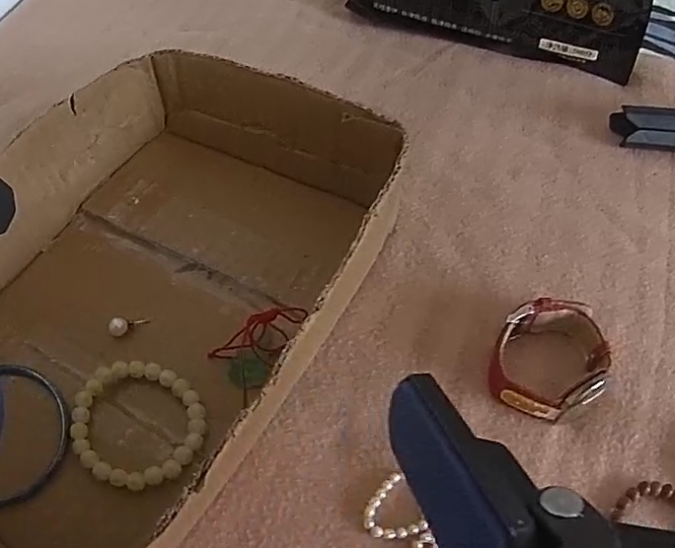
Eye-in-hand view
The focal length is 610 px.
Input: How much more depth does pixel x=521, y=141 have than pixel x=144, y=284?
Output: roughly 8.5 centimeters
Input: between pixel x=109, y=504 and pixel x=270, y=305 which is further from camera
Output: pixel x=270, y=305
Input: What depth would a depth sensor at the camera report for pixel x=9, y=35?
Output: roughly 44.0 centimeters
Input: Please tell me the depth of pixel x=197, y=356 as seen from the camera.
Output: roughly 26.8 centimeters
